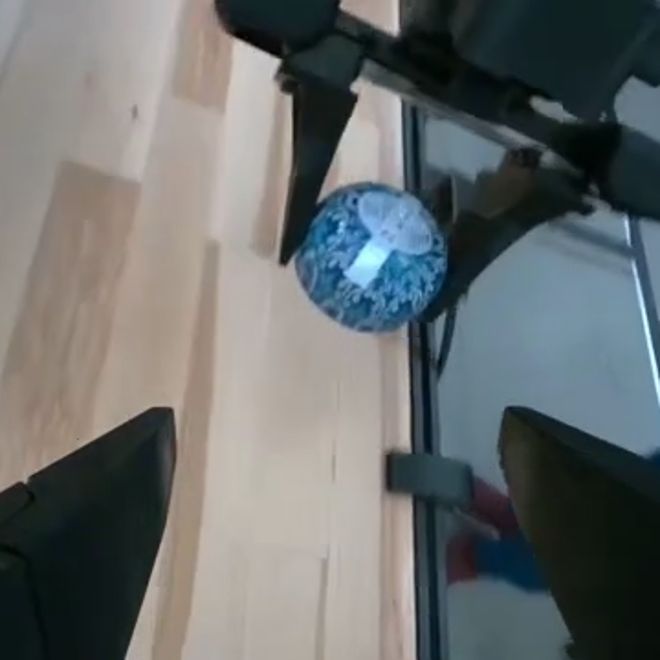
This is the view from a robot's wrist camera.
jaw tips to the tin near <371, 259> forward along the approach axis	13.4 cm
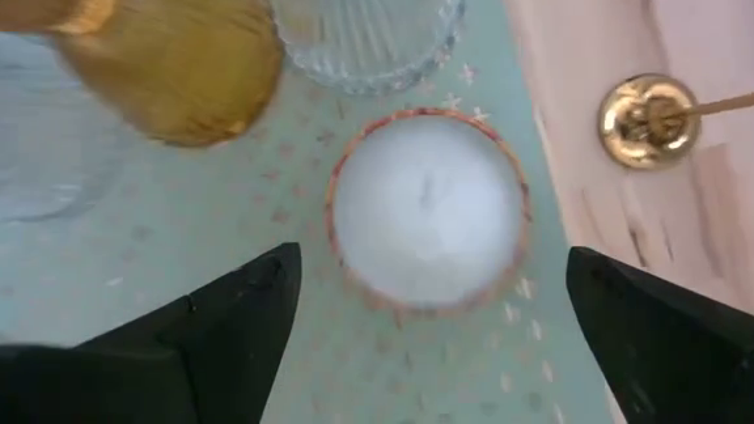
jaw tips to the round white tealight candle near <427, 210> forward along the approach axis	1.7 cm
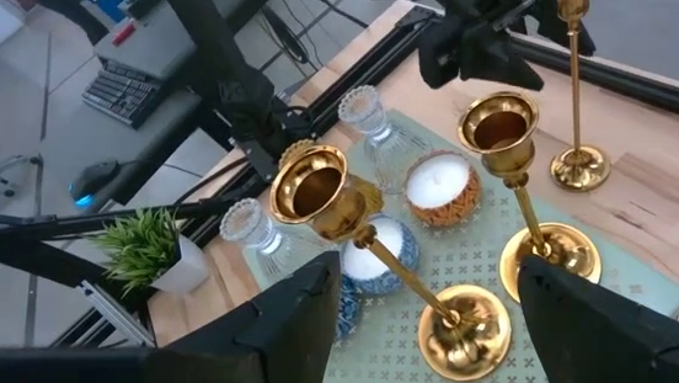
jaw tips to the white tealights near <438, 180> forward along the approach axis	21.5 cm
